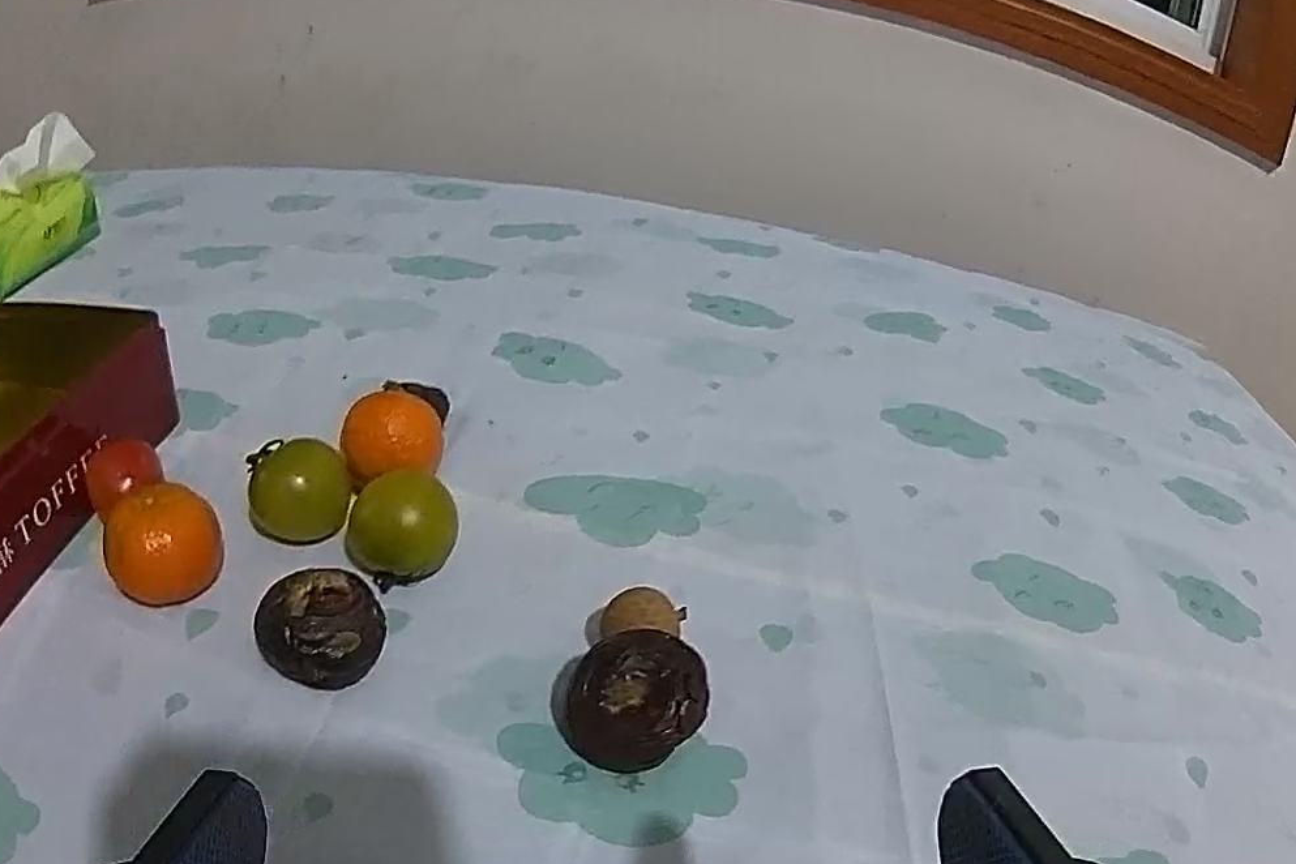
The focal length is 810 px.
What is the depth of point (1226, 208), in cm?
67.8
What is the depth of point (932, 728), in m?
0.237
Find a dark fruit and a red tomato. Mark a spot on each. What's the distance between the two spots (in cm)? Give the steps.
Dark fruit: at (321, 620), depth ≈ 21.7 cm
Red tomato: at (119, 466), depth ≈ 25.7 cm
Difference across the image ≈ 11.0 cm
Depth difference = 25.7 - 21.7 = 4.0 cm
Distance = √(difference across the image² + depth difference²) = √(11.0² + 4.0²) = 11.7 cm
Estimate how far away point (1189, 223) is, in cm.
70.4
